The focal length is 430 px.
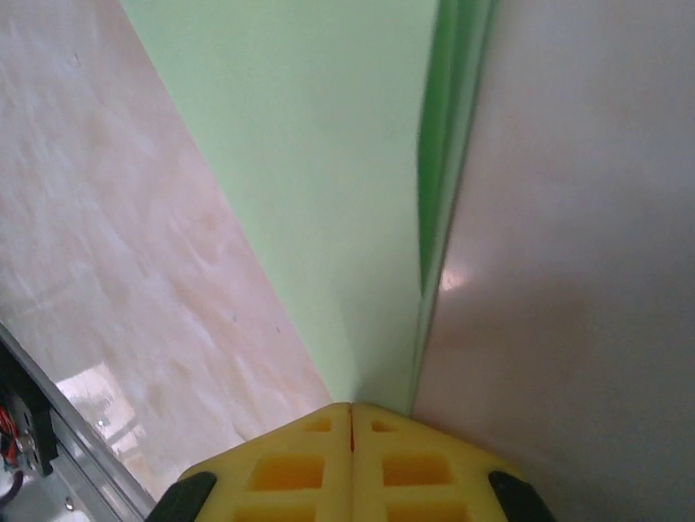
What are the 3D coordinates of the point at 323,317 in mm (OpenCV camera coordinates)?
(-5, 11, 91)

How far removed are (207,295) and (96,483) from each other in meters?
0.198

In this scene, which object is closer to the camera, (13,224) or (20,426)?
(13,224)

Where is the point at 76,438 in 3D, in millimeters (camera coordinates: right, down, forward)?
(-157, 100, 244)

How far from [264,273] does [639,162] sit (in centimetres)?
7.4

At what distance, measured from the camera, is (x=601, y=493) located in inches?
2.54

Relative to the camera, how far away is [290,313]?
0.320ft

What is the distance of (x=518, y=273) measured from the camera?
6.3cm

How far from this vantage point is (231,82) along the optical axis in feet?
0.292

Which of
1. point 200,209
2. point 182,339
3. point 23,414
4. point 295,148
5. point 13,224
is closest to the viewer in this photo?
point 295,148

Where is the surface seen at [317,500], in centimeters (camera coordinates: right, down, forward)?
(-0.4, 3.2, 5.8)

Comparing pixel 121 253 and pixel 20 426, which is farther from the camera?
pixel 20 426

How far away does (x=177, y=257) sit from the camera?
0.398 feet

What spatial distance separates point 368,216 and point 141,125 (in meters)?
0.076

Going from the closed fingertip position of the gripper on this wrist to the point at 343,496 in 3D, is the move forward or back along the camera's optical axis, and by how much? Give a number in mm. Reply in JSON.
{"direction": "back", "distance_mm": 35}

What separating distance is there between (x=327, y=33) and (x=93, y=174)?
0.105 metres

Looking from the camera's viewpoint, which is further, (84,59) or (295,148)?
(84,59)

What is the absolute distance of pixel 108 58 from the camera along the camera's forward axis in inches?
4.56

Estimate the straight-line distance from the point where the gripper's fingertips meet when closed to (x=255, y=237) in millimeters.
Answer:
47

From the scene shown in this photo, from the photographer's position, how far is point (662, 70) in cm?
4.7

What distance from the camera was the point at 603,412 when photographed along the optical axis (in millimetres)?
61

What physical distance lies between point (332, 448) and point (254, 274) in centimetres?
4.6

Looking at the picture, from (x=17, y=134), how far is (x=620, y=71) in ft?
0.684

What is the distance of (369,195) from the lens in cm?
7.6

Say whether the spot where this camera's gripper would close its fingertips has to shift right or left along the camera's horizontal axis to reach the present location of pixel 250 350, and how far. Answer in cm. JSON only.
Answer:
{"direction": "left", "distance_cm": 2.6}

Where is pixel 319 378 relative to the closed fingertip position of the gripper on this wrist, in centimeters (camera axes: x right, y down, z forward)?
(-0.7, -1.0, 0.4)

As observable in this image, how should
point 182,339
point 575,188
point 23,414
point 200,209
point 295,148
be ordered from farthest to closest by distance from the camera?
point 23,414, point 182,339, point 200,209, point 295,148, point 575,188
